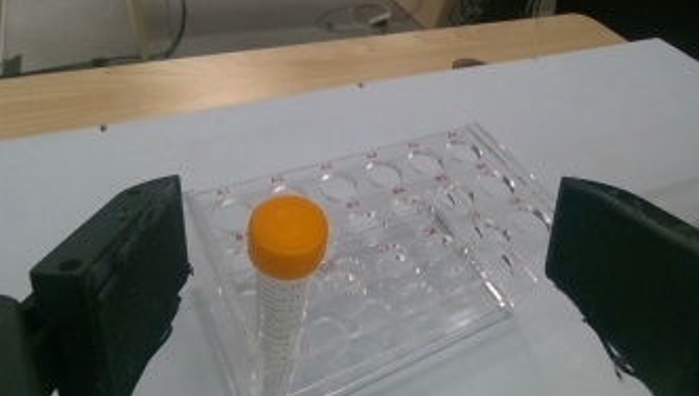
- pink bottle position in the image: not in view
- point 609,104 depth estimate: 43.1 centimetres
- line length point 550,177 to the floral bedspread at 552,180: not in frame
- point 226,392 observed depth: 20.2 centimetres
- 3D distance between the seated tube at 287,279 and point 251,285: 4.8 centimetres
